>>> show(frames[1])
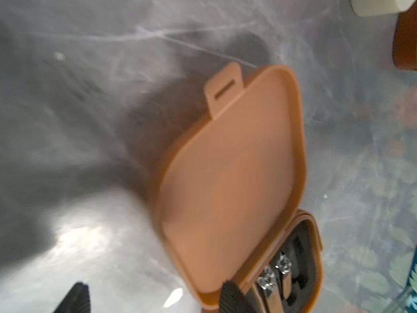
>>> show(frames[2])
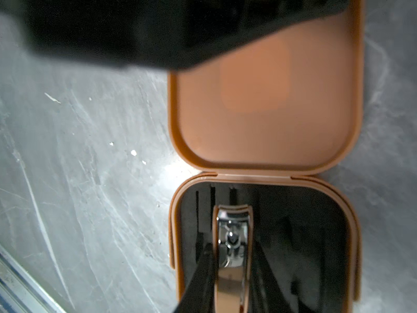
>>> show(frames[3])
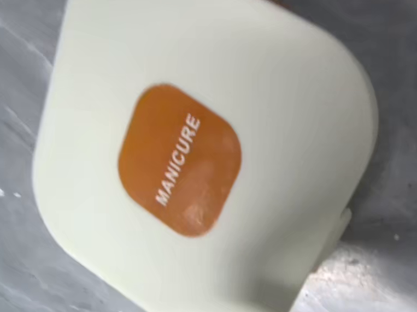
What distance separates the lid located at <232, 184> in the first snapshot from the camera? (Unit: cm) 16 cm
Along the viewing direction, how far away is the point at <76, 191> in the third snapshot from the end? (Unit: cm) 10 cm
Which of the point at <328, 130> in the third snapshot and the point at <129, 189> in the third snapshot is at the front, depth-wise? The point at <328, 130> in the third snapshot
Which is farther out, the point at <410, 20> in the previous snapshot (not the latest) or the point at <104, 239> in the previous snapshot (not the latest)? The point at <104, 239> in the previous snapshot (not the latest)
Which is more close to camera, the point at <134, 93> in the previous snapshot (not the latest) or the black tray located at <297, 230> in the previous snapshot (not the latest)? The black tray located at <297, 230> in the previous snapshot (not the latest)
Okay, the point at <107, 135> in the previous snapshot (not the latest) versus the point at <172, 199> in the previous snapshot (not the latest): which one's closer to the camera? The point at <172, 199> in the previous snapshot (not the latest)
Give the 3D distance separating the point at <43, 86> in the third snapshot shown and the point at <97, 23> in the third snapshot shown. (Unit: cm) 7 cm
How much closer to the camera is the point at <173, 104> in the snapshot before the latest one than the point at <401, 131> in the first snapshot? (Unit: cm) 27 cm
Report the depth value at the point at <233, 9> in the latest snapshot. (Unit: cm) 10 cm
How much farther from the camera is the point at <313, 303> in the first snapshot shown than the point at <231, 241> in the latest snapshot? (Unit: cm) 15 cm
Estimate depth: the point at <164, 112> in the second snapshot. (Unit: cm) 13 cm
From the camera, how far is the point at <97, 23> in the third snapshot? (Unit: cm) 12 cm
